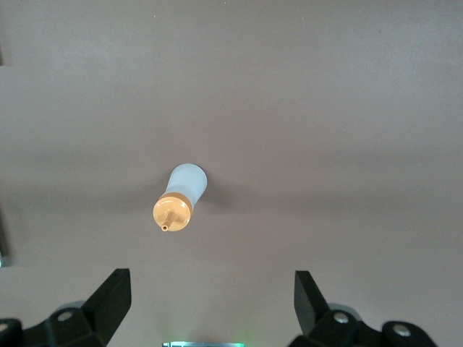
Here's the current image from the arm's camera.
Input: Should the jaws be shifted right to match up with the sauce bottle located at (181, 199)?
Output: no
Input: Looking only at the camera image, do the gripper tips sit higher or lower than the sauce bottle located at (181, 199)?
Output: lower
